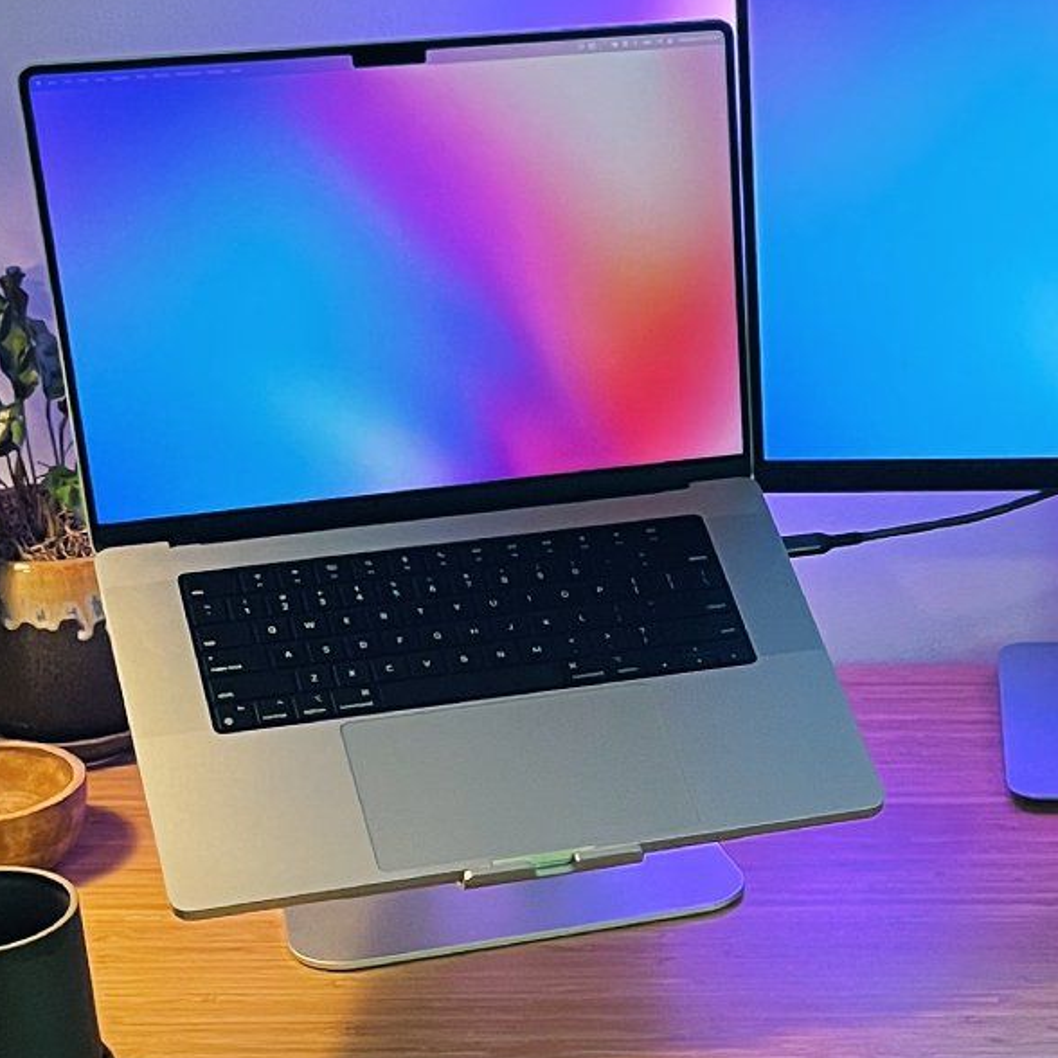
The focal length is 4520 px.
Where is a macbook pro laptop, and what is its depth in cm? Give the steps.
Location: (427, 463)
Edges: (290, 53), (585, 916)
Size in the image = √((585 − 290)² + (916 − 53)²) = 912 px
Physical size ≈ 44.7 cm
Distance from the camera = focal length × physical size / size in the image = 4520 × 44.7 / 912 = 221.5 cm
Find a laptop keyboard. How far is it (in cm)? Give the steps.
Location: (463, 621)
Edges: (197, 643), (729, 592)
Size in the image = √((729 − 197)² + (643 − 592)²) = 534 px
Physical size ≈ 26.5 cm
Distance from the camera = focal length × physical size / size in the image = 4520 × 26.5 / 534 = 224.3 cm
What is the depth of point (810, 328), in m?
2.271
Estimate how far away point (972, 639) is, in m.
2.520
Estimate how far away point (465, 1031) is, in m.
2.164
